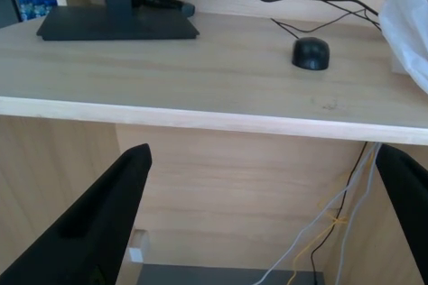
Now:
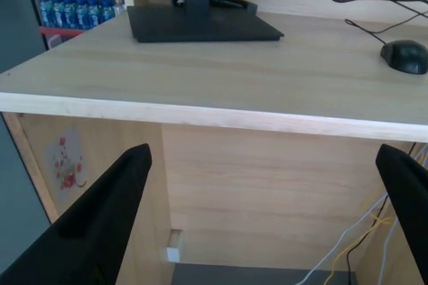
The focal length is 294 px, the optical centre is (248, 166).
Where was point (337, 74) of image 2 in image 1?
[227, 70]
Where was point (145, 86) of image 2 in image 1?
[13, 81]
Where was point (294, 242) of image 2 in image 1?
[258, 242]
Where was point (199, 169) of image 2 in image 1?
[154, 168]
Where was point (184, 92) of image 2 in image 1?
[47, 87]
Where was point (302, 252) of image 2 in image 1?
[268, 252]
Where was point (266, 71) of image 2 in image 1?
[153, 68]
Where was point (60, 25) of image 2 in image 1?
hidden
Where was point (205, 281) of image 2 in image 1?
[170, 281]
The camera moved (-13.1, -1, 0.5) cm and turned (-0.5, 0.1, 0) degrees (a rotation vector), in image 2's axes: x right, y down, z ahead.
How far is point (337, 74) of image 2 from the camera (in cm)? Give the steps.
Same point in image 1: (227, 70)
Lens distortion: small
Without the rotation = (227, 70) rotated by (0.5, -0.1, 0) degrees = (226, 67)
Shift in x = 226 - 337 = -111 px
Pixels from centre = 226 - 248 = -22 px
Depth = (focal length × move right - pixels from centre × move ahead) / shift = (294 × (-13.1) - (-22) × 0.5) / (-111) = (-3851.4 - (-11)) / (-111) = -3840.4 / (-111) = 34.6 cm
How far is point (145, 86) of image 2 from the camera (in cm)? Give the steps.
Same point in image 1: (13, 81)
Lens distortion: too large to triangulate
Estimated depth ≈ 26.9 cm
